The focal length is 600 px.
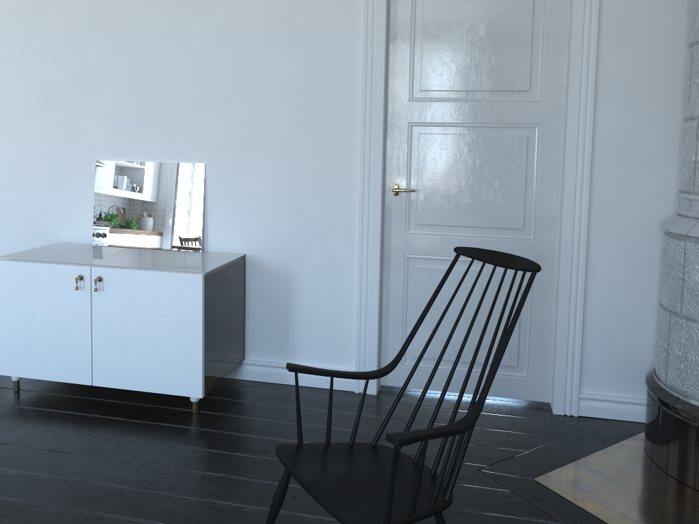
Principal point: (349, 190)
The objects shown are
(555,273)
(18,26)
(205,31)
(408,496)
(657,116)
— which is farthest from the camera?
(18,26)

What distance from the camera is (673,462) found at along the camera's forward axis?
2.52m

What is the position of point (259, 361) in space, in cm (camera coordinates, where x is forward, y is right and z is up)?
(343, -52, -98)

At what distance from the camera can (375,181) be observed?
126 inches

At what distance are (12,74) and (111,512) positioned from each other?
2.65m

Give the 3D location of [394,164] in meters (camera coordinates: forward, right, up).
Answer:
(3.26, 0.25, 0.14)

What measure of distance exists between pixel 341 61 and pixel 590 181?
142 centimetres

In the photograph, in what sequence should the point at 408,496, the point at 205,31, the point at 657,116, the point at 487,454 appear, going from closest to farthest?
the point at 408,496 < the point at 487,454 < the point at 657,116 < the point at 205,31

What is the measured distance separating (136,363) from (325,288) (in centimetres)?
104

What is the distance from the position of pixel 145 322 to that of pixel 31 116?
62.7 inches

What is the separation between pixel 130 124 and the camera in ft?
11.5

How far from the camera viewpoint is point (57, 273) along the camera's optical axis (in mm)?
3040

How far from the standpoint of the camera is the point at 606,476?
252 centimetres

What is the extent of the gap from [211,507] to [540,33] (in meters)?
2.61

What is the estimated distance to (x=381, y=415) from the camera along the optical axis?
3.05 metres

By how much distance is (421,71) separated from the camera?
10.5 ft

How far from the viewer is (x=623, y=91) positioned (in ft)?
9.67

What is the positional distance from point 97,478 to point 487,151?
7.65 ft

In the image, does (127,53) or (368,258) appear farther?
(127,53)

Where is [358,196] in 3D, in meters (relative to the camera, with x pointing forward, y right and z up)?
(3.26, 0.05, -0.03)

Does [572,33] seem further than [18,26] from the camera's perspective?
No

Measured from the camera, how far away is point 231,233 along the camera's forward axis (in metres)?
3.43
